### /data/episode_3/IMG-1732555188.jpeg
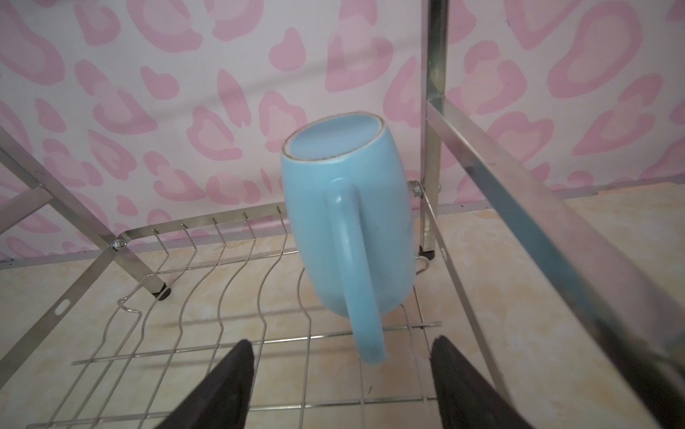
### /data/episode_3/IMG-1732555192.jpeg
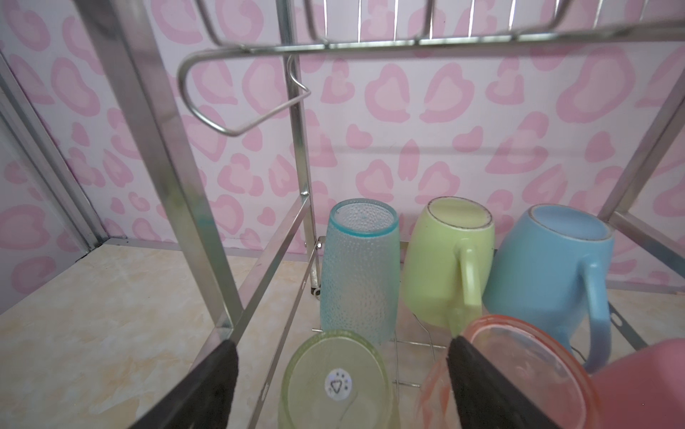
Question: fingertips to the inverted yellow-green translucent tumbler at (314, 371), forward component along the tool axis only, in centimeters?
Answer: Estimated 1.2 cm.

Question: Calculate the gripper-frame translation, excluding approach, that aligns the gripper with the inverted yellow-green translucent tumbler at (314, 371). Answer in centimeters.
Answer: 1.2 cm to the left and 3.1 cm down, roughly.

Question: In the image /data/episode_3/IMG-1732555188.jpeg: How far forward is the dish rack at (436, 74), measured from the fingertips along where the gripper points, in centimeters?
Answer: 10.6 cm.

